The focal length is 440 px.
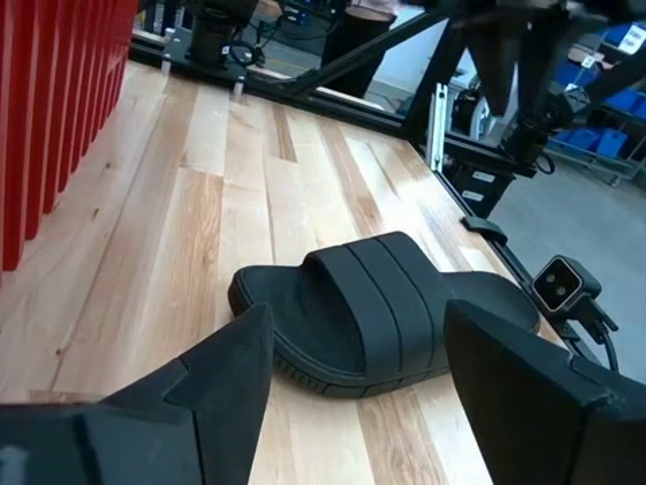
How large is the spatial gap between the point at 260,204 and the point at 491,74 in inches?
9.07

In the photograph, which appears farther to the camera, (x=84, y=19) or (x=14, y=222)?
(x=84, y=19)

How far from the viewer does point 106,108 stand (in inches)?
16.99

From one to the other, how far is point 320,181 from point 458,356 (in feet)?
1.433

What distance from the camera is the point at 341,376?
255mm

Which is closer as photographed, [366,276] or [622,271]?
[366,276]

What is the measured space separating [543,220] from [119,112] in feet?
11.514

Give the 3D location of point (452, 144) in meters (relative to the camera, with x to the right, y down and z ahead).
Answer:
(0.243, -0.183, 0.817)

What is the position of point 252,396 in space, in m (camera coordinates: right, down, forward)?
(-0.013, 0.029, 0.082)

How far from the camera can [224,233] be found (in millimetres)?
367

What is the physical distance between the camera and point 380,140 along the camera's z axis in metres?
0.737

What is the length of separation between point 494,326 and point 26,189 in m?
0.242

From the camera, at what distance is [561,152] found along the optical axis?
5.059 m

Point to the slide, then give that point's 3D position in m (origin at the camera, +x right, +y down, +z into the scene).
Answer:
[360,317], at (0.022, 0.045, 0.263)

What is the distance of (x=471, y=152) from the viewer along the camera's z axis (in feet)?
2.728

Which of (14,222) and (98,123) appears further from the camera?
(98,123)

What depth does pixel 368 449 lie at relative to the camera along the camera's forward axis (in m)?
0.247

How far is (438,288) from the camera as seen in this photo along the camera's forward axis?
290mm
